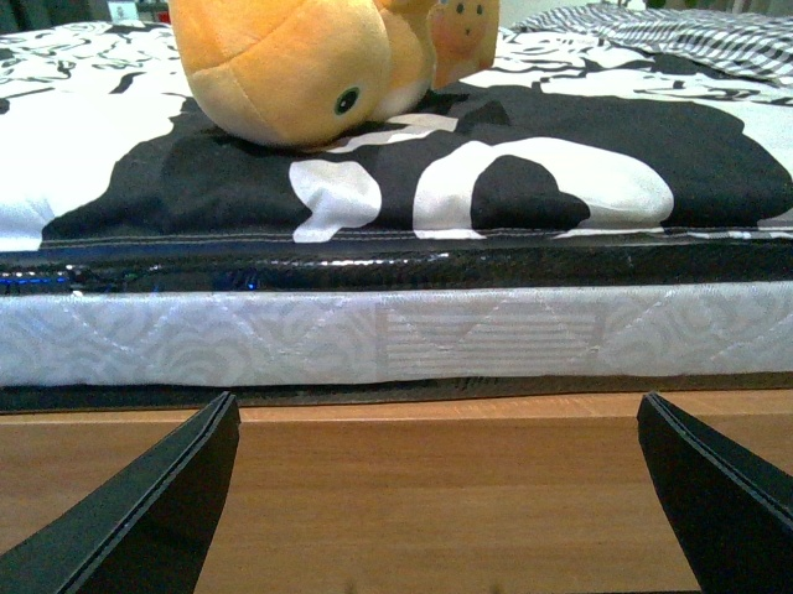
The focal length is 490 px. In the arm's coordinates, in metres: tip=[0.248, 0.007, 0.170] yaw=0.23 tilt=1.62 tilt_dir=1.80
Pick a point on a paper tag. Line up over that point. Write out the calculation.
Paper tag: at (464, 25)
Where the gripper would land: (434, 411)
Error right in the image ~ 0.034 m
Error up in the image ~ 0.268 m
Image right, in the arm's axes = (cos(yaw), sin(yaw)) = (cos(0.23), sin(0.23)) = (0.974, 0.228)
Image up, in the arm's axes = (-sin(yaw), cos(yaw)) = (-0.228, 0.974)
Move = error right * image right + error up * image up = 0.034 * (0.974, 0.228) + 0.268 * (-0.228, 0.974) = (-0.028, 0.269) m
Target = tip + move = (0.248, 0.007) + (-0.028, 0.269) = (0.220, 0.276) m
Length of the move = sqrt((-0.028)**2 + 0.269**2) = 0.270 m
Lined up before moving (within 0.02 m)? 0.270 >= 0.02, so no
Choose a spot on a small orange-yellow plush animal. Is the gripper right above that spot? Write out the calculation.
Small orange-yellow plush animal: at (288, 73)
Where the gripper would land: (434, 411)
Error right in the image ~ -0.056 m
Error up in the image ~ 0.162 m
Image right, in the arm's axes = (cos(yaw), sin(yaw)) = (cos(0.23), sin(0.23)) = (0.974, 0.228)
Image up, in the arm's axes = (-sin(yaw), cos(yaw)) = (-0.228, 0.974)
Move = error right * image right + error up * image up = -0.056 * (0.974, 0.228) + 0.162 * (-0.228, 0.974) = (-0.091, 0.145) m
Target = tip + move = (0.248, 0.007) + (-0.091, 0.145) = (0.157, 0.152) m
Length of the move = sqrt((-0.091)**2 + 0.145**2) = 0.171 m
Lined up (within 0.02 m)? 0.171 >= 0.02, so no
